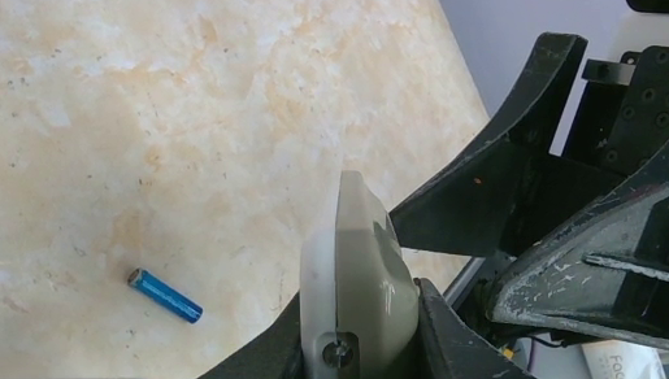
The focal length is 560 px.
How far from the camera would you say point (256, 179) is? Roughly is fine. 38 cm
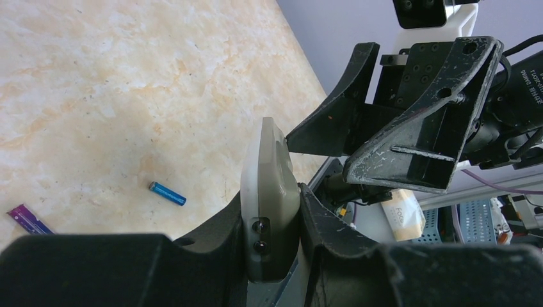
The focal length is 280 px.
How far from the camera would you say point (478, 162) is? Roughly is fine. 29 cm
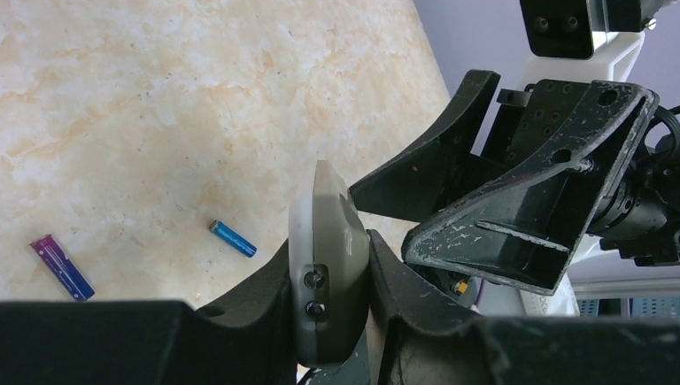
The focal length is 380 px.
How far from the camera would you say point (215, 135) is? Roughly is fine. 32 cm
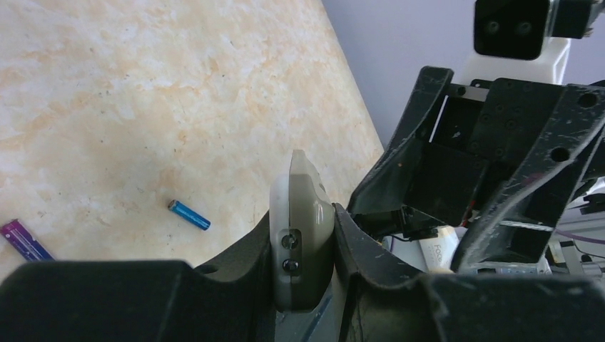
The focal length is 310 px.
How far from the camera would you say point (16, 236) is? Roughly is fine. 19 cm
